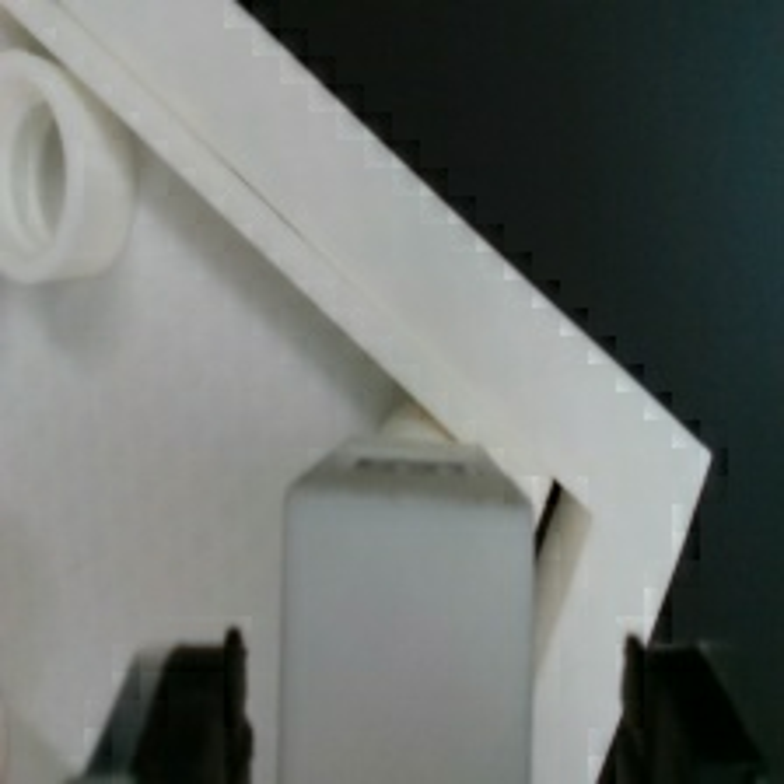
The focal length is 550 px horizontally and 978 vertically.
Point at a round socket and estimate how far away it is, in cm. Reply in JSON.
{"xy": [43, 176], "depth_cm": 15.7}
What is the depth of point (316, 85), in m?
0.130
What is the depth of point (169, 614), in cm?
17.1
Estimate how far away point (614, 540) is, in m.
0.132
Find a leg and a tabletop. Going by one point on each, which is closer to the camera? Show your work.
Leg: at (411, 596), depth ≈ 6.6 cm
Tabletop: at (663, 222), depth ≈ 14.9 cm
Compare the depths: 6.6 < 14.9
Closer: leg
